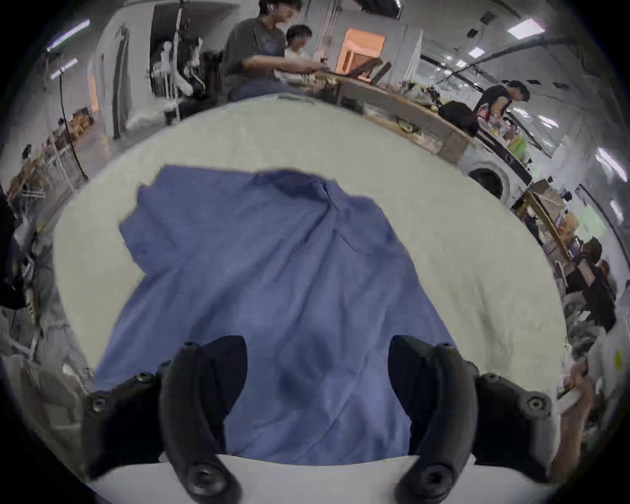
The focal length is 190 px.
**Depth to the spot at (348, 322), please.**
~16.7 cm

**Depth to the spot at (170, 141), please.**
~28.9 cm

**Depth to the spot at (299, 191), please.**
~24.2 cm

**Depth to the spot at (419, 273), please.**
~22.0 cm

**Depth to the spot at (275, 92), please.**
~77.4 cm

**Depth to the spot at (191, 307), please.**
~14.1 cm

